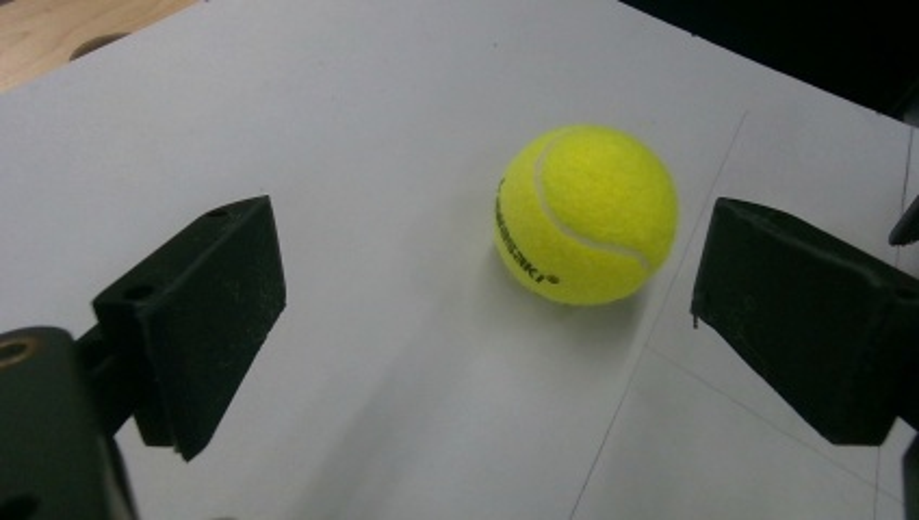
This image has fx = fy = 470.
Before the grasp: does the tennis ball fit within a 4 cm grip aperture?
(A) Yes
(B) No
(B) No
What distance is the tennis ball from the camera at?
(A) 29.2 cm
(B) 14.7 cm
(B) 14.7 cm
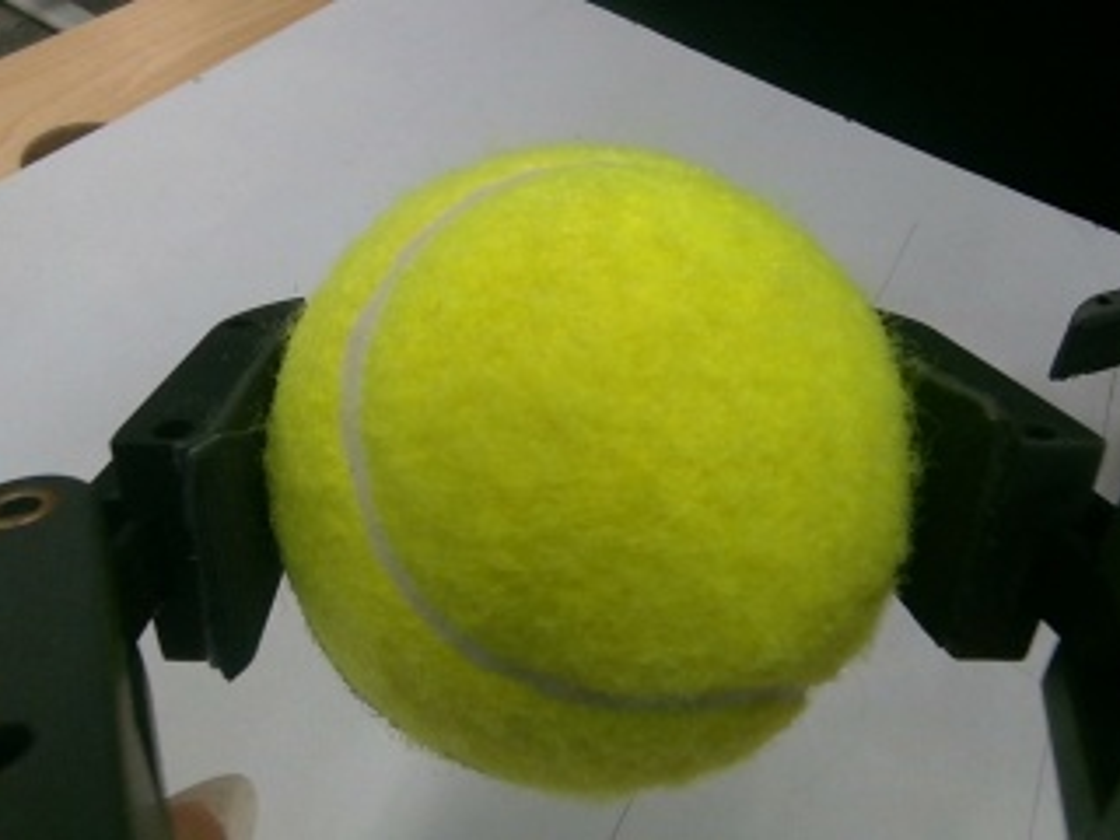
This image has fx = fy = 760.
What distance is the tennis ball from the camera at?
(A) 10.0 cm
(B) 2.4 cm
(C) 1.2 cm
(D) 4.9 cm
(D) 4.9 cm
